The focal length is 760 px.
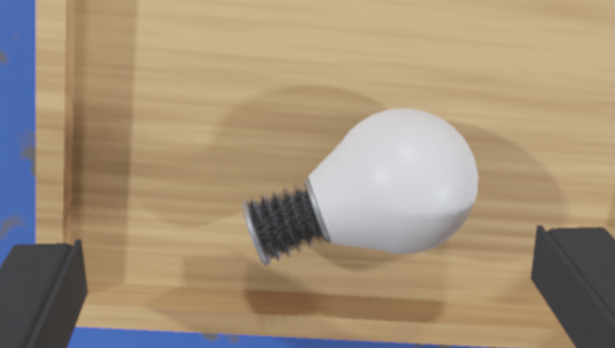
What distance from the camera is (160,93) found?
150mm

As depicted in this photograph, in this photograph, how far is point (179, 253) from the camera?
16.4 centimetres

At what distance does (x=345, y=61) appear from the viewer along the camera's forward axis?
0.500ft

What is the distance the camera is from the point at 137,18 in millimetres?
144

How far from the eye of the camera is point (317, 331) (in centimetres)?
16.4

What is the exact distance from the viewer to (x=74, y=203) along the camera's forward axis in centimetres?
15.7

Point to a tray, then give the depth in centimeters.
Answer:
[361, 15], 14.9 centimeters

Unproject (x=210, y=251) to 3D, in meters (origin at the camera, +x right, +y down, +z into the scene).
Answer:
(-0.021, 0.017, 0.165)

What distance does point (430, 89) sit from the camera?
0.514ft

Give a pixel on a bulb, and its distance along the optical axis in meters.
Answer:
(375, 191), 0.136 meters

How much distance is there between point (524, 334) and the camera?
6.69 inches

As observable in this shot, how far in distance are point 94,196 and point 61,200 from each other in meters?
0.01

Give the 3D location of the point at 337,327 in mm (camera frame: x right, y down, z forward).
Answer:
(6, 33, 164)
